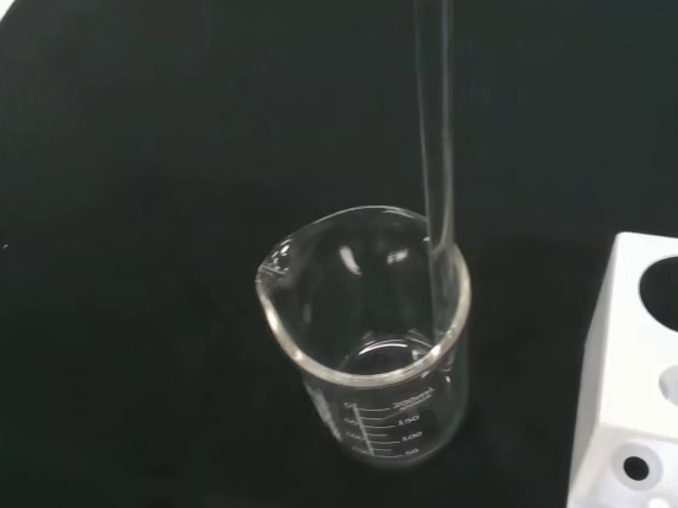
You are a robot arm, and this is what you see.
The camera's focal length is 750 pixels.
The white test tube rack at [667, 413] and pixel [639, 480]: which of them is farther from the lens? pixel [639, 480]
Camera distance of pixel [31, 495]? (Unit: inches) approx. 13.0 in
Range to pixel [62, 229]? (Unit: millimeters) approx. 411 mm
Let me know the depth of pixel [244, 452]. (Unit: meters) approx. 0.326 m
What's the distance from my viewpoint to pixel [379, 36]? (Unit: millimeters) approx. 459 mm
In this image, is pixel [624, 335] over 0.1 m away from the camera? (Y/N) Y
